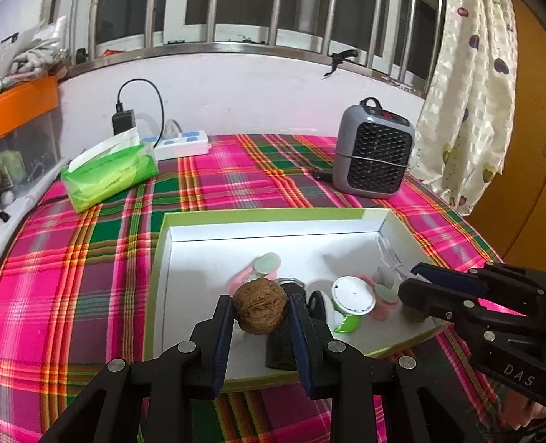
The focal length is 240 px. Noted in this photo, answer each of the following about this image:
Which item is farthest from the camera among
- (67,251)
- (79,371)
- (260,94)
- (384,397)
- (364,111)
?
(260,94)

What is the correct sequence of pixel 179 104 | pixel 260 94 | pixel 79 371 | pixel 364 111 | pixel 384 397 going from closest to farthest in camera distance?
pixel 384 397 → pixel 79 371 → pixel 364 111 → pixel 179 104 → pixel 260 94

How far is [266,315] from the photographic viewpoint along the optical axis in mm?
103

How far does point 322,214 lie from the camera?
9.22 inches

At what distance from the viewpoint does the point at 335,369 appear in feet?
0.22

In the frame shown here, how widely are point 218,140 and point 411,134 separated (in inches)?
14.52

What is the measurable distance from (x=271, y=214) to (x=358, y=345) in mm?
138

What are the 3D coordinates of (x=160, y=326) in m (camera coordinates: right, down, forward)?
(-0.079, 0.073, 0.140)

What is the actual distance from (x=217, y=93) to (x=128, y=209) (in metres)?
0.36

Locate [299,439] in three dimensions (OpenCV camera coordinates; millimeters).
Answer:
(19, 131, 97)

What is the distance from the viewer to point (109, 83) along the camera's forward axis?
365 mm

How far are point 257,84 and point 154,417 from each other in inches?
22.74

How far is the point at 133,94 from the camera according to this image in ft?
1.33

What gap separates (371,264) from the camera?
0.742 feet

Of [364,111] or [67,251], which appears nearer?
[67,251]

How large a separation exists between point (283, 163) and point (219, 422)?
1.241 feet

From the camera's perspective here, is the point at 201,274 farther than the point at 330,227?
No

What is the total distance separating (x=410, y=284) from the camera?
123mm

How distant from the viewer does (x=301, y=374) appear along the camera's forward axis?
74mm

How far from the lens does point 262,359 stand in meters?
0.14

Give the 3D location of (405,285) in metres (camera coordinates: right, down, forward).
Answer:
(0.082, 0.037, 0.126)

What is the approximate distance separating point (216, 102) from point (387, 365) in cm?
55.4

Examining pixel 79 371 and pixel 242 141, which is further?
pixel 242 141
